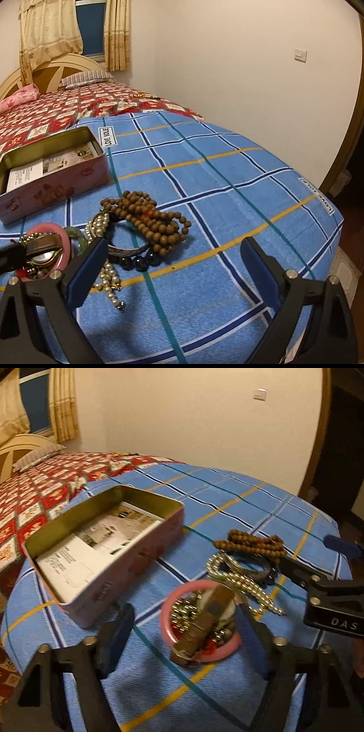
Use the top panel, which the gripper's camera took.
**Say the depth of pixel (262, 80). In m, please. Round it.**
around 0.99 metres

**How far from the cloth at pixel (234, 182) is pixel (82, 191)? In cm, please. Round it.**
around 23 centimetres

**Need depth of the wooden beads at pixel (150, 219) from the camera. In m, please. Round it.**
around 0.16 metres

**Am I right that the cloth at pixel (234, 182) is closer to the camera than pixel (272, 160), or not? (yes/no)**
yes

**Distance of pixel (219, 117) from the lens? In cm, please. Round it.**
around 148 centimetres

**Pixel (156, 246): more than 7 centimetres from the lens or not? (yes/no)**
yes

